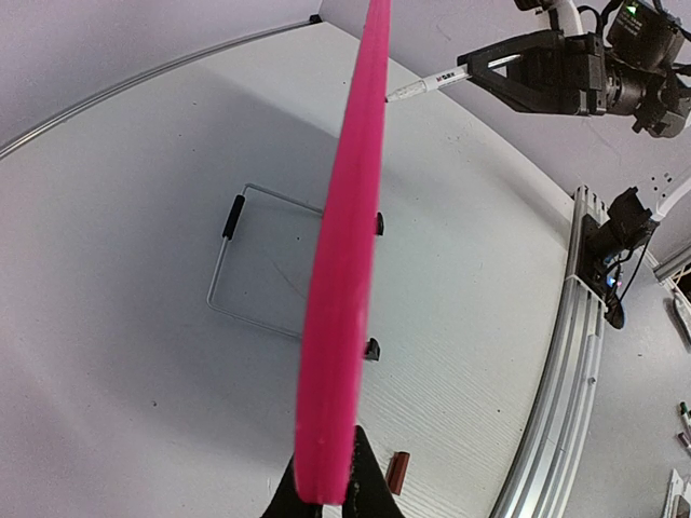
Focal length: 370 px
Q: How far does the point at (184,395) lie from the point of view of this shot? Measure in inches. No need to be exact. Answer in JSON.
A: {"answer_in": 11}
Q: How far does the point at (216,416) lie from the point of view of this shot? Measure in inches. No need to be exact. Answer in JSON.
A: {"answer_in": 11}
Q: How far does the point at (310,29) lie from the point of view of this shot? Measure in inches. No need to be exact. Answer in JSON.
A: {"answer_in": 28}
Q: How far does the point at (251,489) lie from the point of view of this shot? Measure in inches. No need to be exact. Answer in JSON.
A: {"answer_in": 10}
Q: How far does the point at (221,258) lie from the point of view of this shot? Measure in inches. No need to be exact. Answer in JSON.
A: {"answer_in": 14}
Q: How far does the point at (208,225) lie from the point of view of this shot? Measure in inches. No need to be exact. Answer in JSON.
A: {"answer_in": 15}
